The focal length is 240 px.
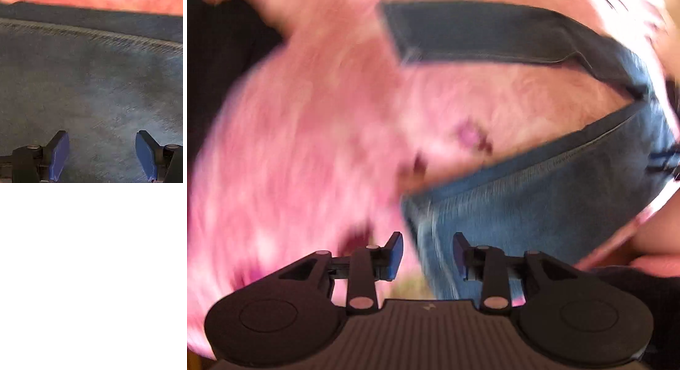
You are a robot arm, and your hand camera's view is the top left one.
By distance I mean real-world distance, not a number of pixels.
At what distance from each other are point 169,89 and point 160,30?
5.4 centimetres

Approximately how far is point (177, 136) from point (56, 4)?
0.171m

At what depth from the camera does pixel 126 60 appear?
203 mm

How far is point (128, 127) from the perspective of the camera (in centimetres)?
19.1

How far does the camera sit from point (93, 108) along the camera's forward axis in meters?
0.199

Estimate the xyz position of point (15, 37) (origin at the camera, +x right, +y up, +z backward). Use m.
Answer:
(-0.074, 0.052, -0.219)

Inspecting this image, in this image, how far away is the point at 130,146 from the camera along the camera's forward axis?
188mm

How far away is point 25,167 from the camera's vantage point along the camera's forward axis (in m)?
0.082

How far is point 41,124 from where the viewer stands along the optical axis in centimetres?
20.1

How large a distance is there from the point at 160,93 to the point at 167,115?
0.020 m

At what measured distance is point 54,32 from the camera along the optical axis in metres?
0.215

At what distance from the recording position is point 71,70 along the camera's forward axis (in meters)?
0.207

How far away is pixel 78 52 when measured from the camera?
0.209 m

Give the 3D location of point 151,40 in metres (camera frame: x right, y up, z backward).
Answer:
(0.053, 0.045, -0.203)

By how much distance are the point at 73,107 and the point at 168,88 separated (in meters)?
0.081

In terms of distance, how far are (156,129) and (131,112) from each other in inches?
0.98

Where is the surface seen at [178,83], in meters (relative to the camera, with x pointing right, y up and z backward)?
(0.074, 0.006, -0.192)

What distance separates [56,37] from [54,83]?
4.3 cm
